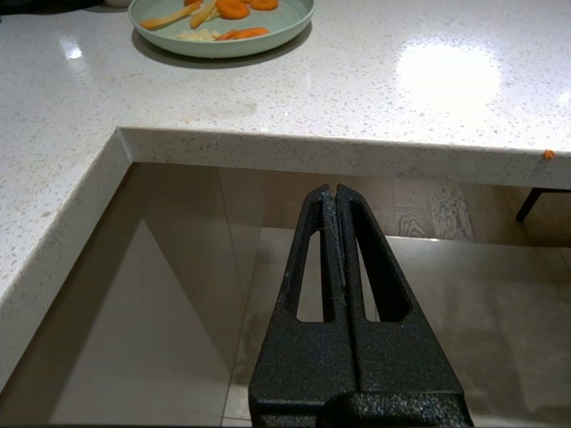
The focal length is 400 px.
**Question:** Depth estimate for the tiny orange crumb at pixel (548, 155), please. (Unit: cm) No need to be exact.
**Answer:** 30 cm

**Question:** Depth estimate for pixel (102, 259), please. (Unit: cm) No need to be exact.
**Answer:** 35 cm

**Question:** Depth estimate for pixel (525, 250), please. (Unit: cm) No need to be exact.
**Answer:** 131 cm

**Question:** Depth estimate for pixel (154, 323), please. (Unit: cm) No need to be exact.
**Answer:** 47 cm

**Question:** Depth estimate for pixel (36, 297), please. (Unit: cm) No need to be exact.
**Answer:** 24 cm

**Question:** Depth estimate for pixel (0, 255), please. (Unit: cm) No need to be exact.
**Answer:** 24 cm

